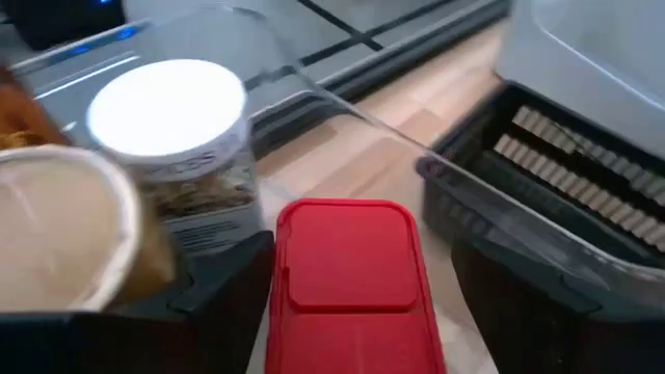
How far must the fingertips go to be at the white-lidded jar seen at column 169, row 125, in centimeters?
about 7.0cm
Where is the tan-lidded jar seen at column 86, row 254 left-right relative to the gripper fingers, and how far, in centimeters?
left: 6.1cm
